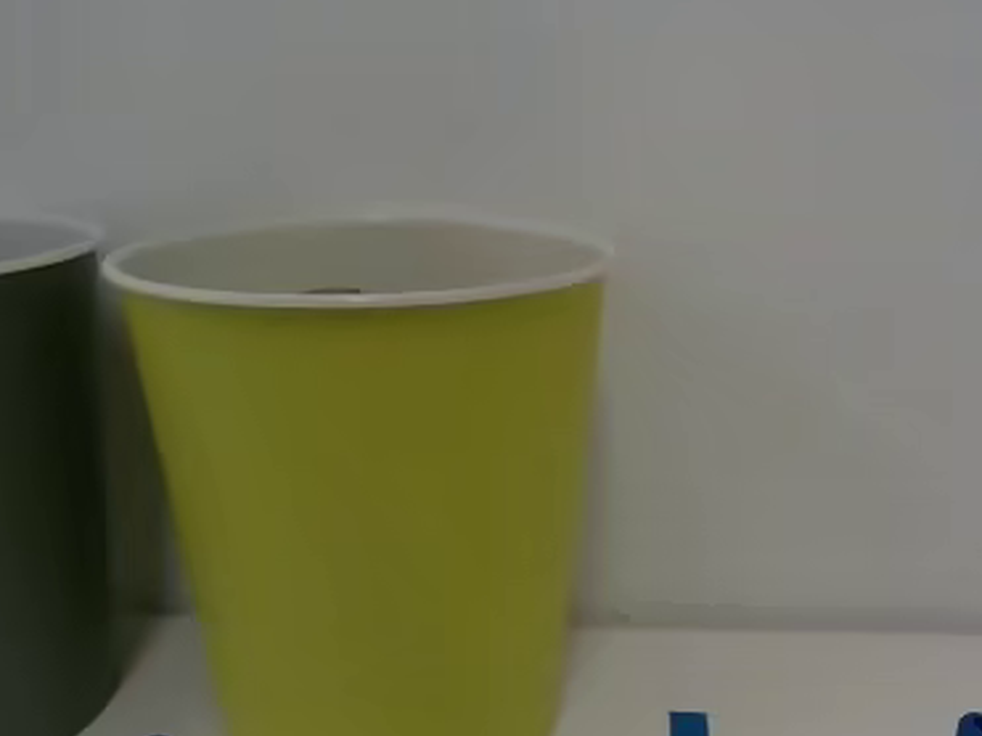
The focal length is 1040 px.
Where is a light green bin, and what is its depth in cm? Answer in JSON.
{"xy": [374, 533], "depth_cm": 37.6}
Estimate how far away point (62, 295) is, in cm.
41.8
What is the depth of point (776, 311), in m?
0.52
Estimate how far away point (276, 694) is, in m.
0.42
